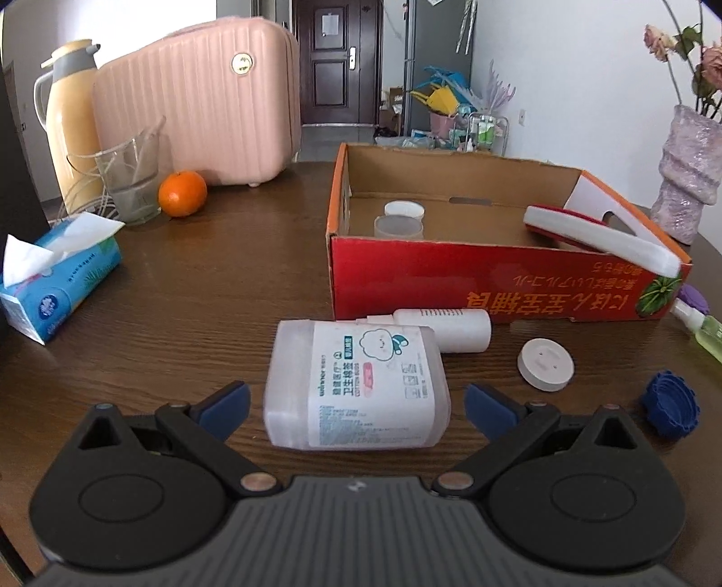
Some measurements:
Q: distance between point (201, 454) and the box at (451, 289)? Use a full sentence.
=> Measured point to point, point (201, 454) and the box at (451, 289) are 0.179 metres apart.
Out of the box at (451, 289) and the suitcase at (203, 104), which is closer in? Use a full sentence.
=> Of the box at (451, 289) and the suitcase at (203, 104), the lower depth value goes to the box.
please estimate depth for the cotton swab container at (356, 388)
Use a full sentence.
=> Seen from the camera, the cotton swab container at (356, 388) lies at a depth of 0.145 metres.
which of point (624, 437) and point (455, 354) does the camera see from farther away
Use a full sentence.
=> Of point (624, 437) and point (455, 354), the more remote from the camera is point (455, 354).
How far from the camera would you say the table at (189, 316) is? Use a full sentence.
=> The picture puts the table at (189, 316) at a depth of 0.242 metres.
